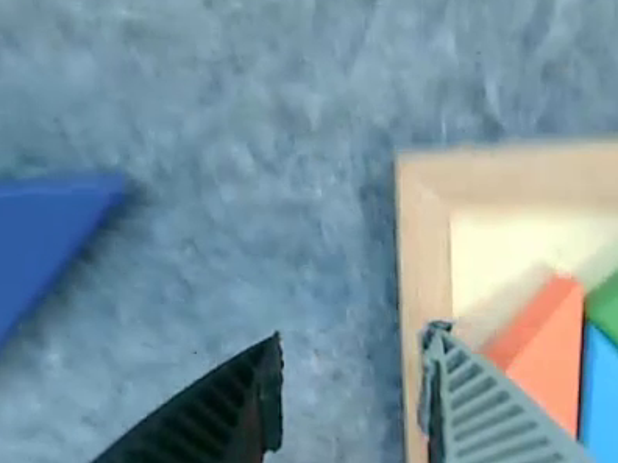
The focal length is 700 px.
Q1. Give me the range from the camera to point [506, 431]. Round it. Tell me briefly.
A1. Roughly 10 centimetres.

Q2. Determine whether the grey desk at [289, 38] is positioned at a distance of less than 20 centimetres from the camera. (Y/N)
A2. Y.

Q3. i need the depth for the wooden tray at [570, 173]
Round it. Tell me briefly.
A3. Estimated at 13 centimetres.

